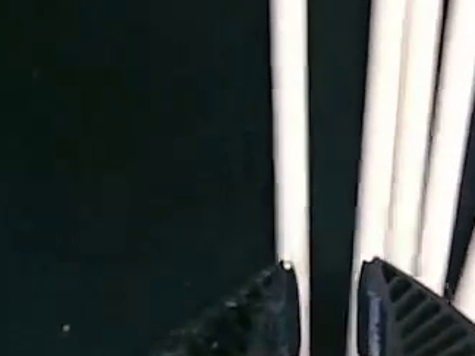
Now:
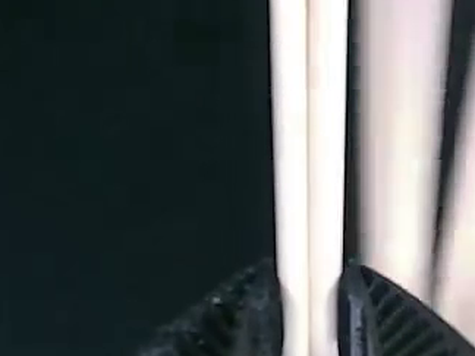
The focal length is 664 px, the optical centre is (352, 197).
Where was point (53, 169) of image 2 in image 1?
[16, 67]
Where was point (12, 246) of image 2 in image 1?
out of view
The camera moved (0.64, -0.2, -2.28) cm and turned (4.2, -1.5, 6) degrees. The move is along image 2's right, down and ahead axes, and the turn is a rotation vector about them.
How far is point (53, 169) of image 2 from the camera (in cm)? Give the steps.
In image 1: (16, 67)
Lens distortion: small
Without the rotation = (16, 67) rotated by (-4.2, 1.5, -6) degrees = (32, 152)
Disparity in x = 32 − 53 = -21 px
Pixels from centre = 32 − 352 = -320 px
Depth = (focal length × move right − pixels from centre × move ahead) / disparity = (664 × 0.64 − (-320) × (-2.28)) / (-21) = (424.96 − 729.6) / (-21) = -304.64 / (-21) = 14.5 cm
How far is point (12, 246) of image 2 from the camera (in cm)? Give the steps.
In image 1: out of view, so can't triangulate
Depth by eye ≈ 15.1 cm
